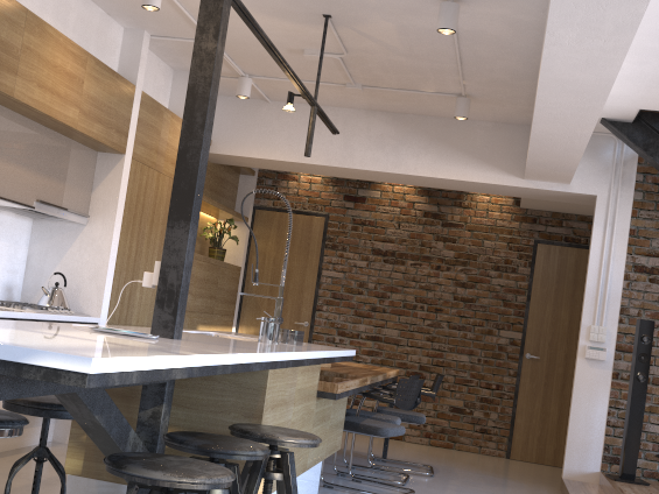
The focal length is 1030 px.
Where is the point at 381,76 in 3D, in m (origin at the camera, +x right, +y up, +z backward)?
(0.38, 1.23, -7.49)

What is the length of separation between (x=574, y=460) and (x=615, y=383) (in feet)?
2.24

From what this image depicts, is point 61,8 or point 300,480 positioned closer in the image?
point 300,480

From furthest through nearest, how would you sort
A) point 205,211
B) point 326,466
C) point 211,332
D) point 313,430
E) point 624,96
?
point 205,211, point 326,466, point 624,96, point 211,332, point 313,430

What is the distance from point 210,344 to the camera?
13.3 feet

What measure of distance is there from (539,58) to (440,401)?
452cm

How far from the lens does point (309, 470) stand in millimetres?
5906

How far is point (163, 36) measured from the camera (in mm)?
7178

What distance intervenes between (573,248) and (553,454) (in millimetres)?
1975

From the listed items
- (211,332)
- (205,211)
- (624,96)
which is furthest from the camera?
(205,211)

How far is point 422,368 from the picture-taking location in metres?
10.2

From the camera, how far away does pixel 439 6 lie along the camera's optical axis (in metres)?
5.74

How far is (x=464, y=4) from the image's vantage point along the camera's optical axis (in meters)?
5.64

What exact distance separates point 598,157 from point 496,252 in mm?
2024

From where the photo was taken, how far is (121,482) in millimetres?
4183

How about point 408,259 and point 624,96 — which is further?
point 408,259

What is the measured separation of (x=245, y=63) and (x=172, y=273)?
3911 millimetres

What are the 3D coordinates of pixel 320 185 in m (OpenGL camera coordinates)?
(-0.10, 0.62, -10.53)

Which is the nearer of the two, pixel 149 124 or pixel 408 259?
pixel 149 124

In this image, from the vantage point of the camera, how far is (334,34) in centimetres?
650

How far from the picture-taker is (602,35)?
14.5 ft

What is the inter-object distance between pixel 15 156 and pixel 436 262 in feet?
17.3

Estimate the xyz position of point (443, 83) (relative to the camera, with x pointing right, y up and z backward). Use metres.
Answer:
(0.82, 1.18, -7.46)
